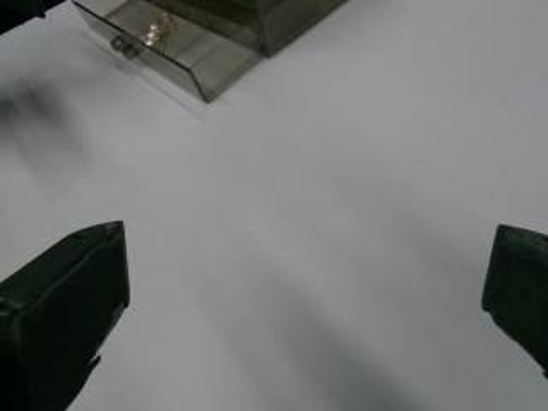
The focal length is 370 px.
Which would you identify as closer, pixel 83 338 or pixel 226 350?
pixel 83 338

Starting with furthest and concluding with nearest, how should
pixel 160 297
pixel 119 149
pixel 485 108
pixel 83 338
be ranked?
pixel 119 149 > pixel 485 108 > pixel 160 297 > pixel 83 338

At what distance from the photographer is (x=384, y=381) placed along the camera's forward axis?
14.9 cm

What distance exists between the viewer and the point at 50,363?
0.060 m

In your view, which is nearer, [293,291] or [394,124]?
[293,291]

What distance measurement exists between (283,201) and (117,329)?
4.35 inches

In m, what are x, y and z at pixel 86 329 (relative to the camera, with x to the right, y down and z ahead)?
(-0.035, 0.023, 0.069)

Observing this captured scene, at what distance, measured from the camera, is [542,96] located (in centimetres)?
21.1

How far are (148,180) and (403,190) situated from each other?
16.0 centimetres

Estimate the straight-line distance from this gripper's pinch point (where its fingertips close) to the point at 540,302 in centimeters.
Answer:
6.1

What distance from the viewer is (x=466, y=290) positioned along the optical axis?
16.2 cm

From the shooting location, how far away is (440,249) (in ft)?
0.573

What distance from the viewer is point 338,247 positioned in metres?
0.187

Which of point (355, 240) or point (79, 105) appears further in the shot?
point (79, 105)

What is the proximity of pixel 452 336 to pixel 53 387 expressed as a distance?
145mm

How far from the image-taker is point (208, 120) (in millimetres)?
268

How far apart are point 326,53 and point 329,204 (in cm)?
13.8

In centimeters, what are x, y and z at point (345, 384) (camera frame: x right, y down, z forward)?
(2.9, 7.3, 15.2)

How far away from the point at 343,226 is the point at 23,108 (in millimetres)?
324

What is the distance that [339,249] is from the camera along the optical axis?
18.7 centimetres

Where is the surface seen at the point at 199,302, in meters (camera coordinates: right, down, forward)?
(-0.038, 0.049, 0.188)

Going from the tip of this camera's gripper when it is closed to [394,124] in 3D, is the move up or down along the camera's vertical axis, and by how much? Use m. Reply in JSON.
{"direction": "up", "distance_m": 0.055}

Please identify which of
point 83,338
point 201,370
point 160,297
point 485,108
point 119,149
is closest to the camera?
point 83,338

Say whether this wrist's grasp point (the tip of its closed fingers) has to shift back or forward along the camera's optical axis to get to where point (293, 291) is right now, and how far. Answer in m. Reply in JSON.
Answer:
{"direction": "forward", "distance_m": 0.067}

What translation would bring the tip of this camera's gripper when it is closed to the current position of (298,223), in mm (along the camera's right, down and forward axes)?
(7, 3, 88)

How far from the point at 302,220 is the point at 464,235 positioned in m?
0.079

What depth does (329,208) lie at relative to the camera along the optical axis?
202 mm
